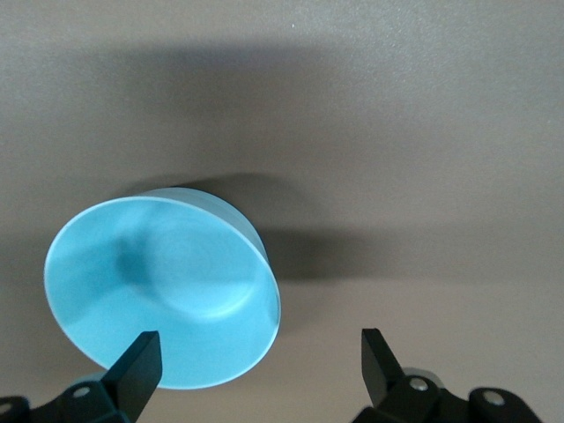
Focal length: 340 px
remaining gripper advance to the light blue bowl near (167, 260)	5 centimeters
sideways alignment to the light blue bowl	6 centimeters to the left
